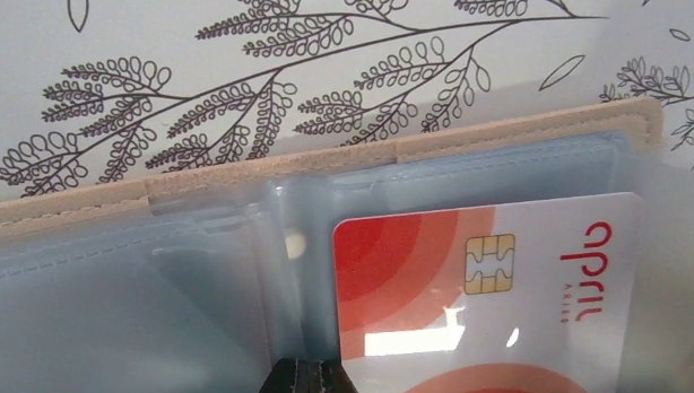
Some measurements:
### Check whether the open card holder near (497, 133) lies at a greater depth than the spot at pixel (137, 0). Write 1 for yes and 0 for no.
1

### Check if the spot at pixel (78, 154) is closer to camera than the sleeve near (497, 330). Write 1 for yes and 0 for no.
1

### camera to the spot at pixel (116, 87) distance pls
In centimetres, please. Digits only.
7.4

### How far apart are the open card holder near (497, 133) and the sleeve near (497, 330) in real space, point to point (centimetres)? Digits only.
3.9

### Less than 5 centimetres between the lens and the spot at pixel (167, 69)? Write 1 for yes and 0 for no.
0

